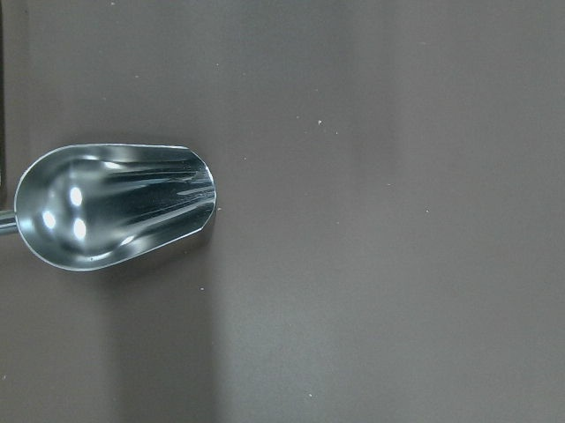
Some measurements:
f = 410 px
Is the separation between the metal scoop near (114, 207) and the camera under 9 in? No
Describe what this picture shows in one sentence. A shiny metal scoop lies on a plain grey-brown surface at the left of the view, with its handle running out of the frame.
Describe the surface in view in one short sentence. It is a plain, flat, dull grey-brown surface with a few tiny specks on it.
Give me the depth of the point at (268, 69). (in inches) Number only. 13.7
So how far is the point at (268, 69) from the point at (525, 367)? (in inches) Number only. 13.6
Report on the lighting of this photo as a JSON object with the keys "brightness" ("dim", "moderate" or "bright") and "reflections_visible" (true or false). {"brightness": "dim", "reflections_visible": true}
What's the straight distance from the metal scoop near (114, 207) over to the point at (492, 213)? (in inches) Number only. 12.5
